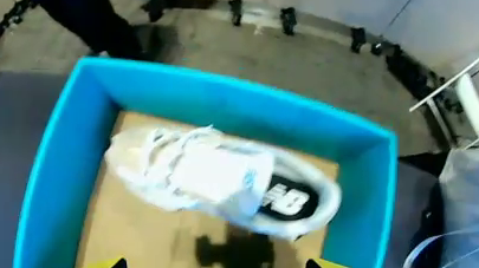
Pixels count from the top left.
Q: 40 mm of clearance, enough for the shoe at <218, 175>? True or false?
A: false
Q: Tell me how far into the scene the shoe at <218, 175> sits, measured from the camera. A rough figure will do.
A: 246 mm
